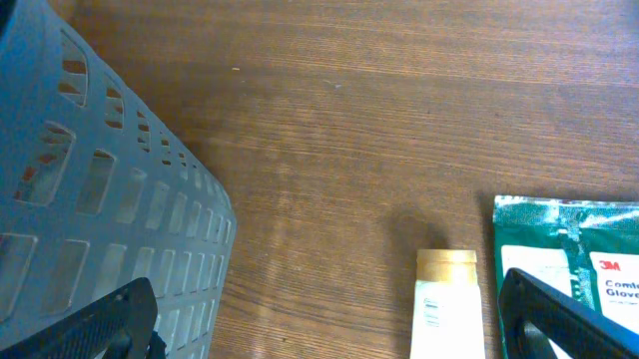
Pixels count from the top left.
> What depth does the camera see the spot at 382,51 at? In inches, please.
Somewhere near 14.7 inches.
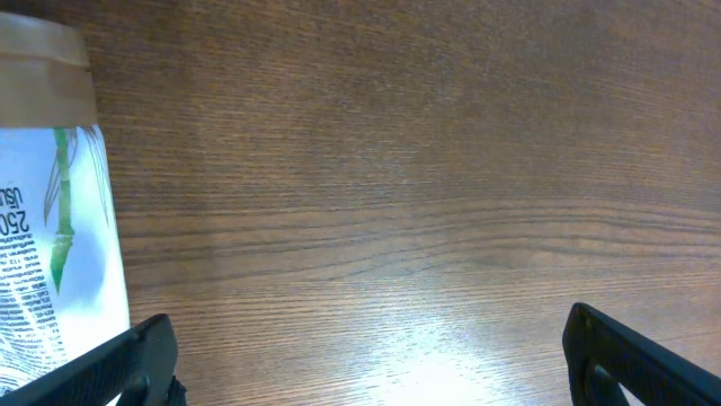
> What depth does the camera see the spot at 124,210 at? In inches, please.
Somewhere near 5.5 inches.
